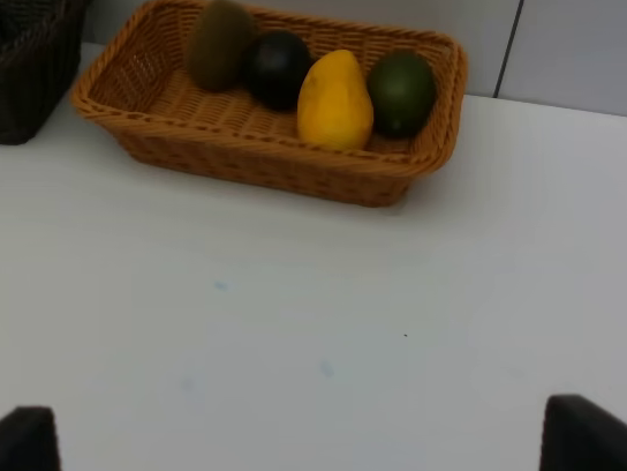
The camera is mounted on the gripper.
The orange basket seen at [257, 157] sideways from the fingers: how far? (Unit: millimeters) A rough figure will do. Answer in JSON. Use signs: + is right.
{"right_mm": -8}
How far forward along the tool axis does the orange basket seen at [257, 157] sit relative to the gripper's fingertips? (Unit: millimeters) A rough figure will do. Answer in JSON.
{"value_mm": 432}
